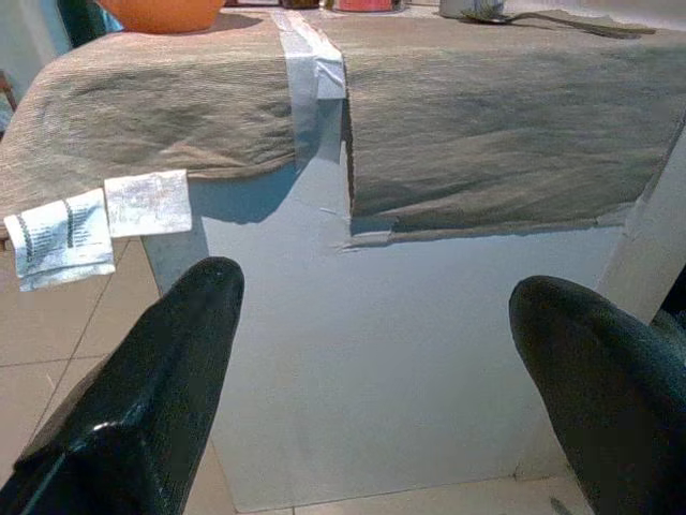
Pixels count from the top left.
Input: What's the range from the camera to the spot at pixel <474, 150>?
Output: 40.8 centimeters, roughly.
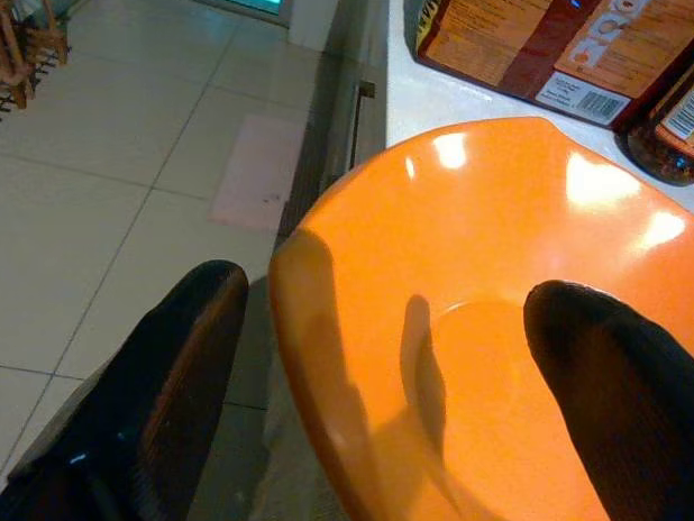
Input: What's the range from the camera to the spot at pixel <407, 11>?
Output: 40.3 centimeters, roughly.
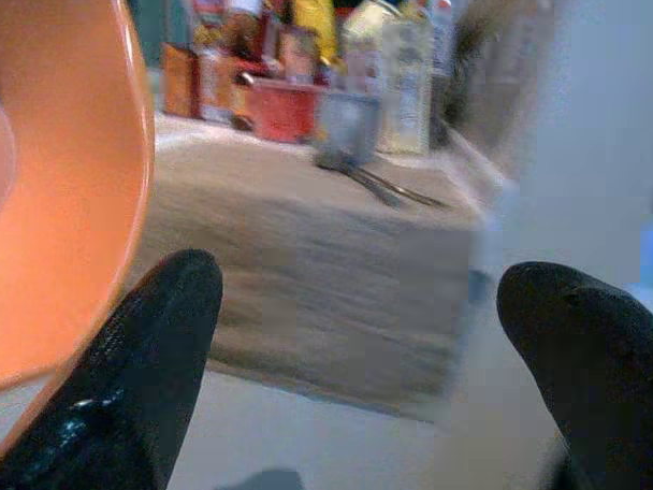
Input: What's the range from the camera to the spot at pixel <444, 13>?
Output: 57.2 centimeters, roughly.
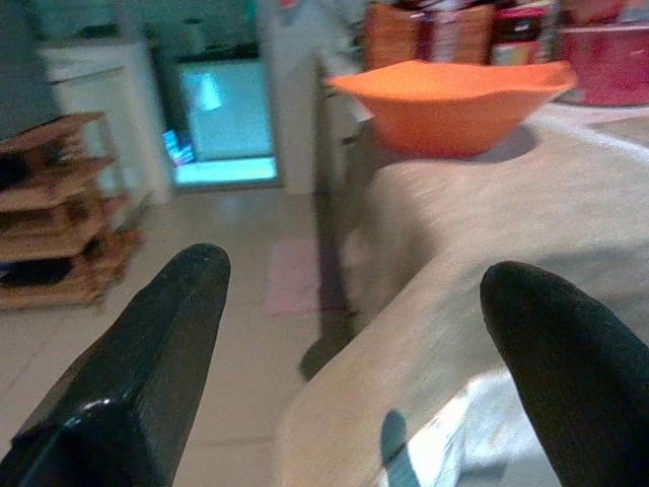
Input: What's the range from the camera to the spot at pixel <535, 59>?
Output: 51.0 centimeters, roughly.
